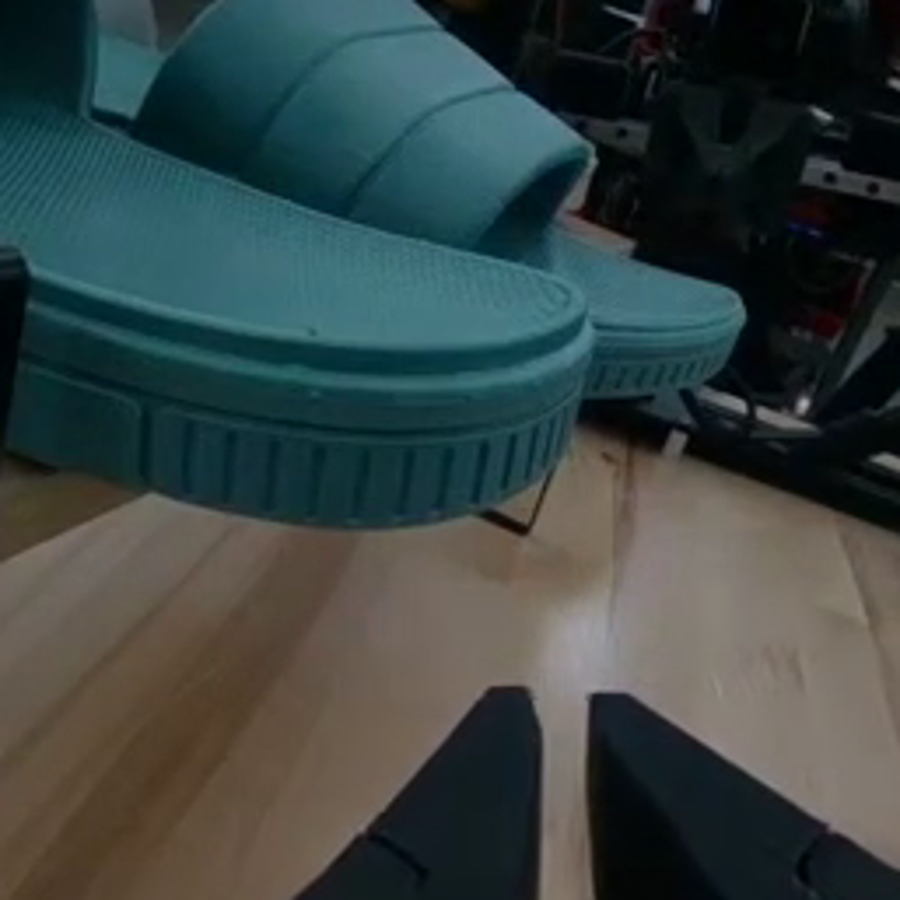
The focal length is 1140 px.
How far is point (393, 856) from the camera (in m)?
0.07
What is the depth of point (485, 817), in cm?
7.7
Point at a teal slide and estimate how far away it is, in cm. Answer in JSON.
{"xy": [316, 92], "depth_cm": 25.0}
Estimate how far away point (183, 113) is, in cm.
25.1
